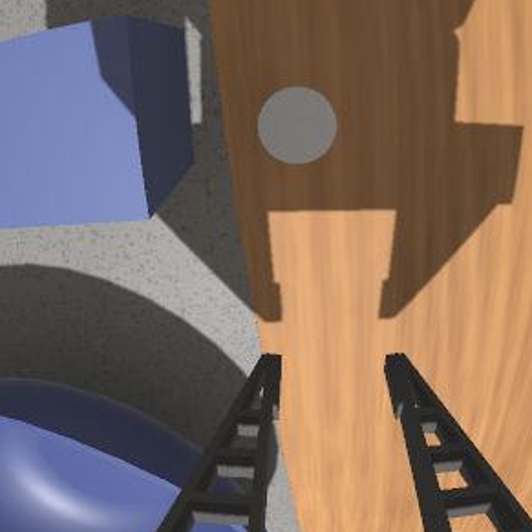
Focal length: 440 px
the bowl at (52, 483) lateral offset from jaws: 5.0 in left
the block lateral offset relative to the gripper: 1.9 in left
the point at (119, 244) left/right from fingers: 2.5 in left
